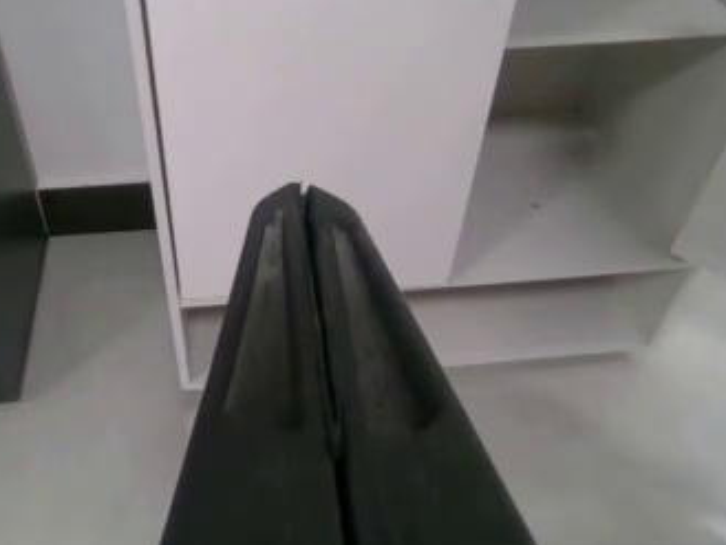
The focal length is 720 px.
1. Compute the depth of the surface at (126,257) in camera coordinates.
83.6 centimeters
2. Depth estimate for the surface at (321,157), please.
55.0 centimeters
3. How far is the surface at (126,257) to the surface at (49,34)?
27.3 centimeters
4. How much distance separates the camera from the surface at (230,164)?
53.6 centimeters
